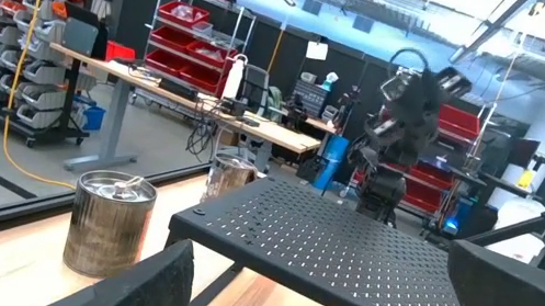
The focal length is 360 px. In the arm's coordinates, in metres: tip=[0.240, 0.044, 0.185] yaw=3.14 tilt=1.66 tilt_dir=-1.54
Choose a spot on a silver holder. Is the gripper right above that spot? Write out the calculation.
Silver holder: pixel (110, 225)
Where the gripper would land: below the image
Offset right in the image: about -0.150 m
Offset up in the image: about 0.227 m
Image right, in the arm's axes = (cos(yaw), sin(yaw)) = (cos(3.14), sin(3.14)) = (-1.000, 0.002)
Image up, in the arm's axes = (-sin(yaw), cos(yaw)) = (-0.002, -1.000)
Move = offset right * image right + offset up * image up = -0.150 * (-1.000, 0.002) + 0.227 * (-0.002, -1.000) = (0.150, -0.227) m
Target = tip + move = (0.240, 0.044) + (0.150, -0.227) = (0.390, -0.183) m
Length of the move = sqrt(0.150^2 + (-0.227)^2) = 0.272 m
Lined up (within 0.02 m)? 0.272 >= 0.02, so no
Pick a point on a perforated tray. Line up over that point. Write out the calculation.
Perforated tray: pixel (379, 265)
Where the gripper would land: below the image
Offset right in the image: about 0.085 m
Offset up in the image: about 0.161 m
Image right, in the arm's axes = (cos(yaw), sin(yaw)) = (cos(3.14), sin(3.14)) = (-1.000, 0.002)
Image up, in the arm's axes = (-sin(yaw), cos(yaw)) = (-0.002, -1.000)
Move = offset right * image right + offset up * image up = 0.085 * (-1.000, 0.002) + 0.161 * (-0.002, -1.000) = (-0.085, -0.161) m
Target = tip + move = (0.240, 0.044) + (-0.085, -0.161) = (0.155, -0.117) m
Length of the move = sqrt((-0.085)^2 + (-0.161)^2) = 0.182 m
Already lined up (within 0.02 m)? 0.182 >= 0.02, so no
